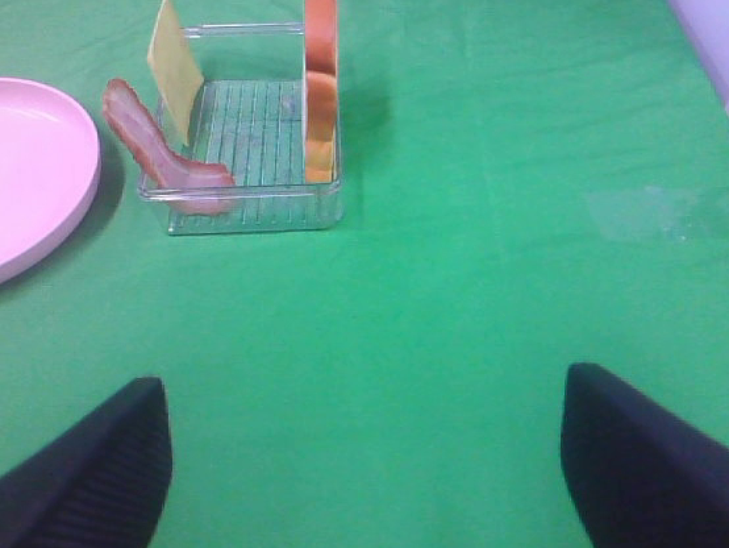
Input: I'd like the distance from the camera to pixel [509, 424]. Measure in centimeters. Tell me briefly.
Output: The depth of pixel [509, 424] is 37 cm.
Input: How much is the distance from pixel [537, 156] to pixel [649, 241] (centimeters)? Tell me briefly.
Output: The straight-line distance between pixel [537, 156] and pixel [649, 241] is 10 cm.
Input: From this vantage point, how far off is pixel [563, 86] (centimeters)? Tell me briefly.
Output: Relative to the camera, pixel [563, 86] sits at a depth of 55 cm.
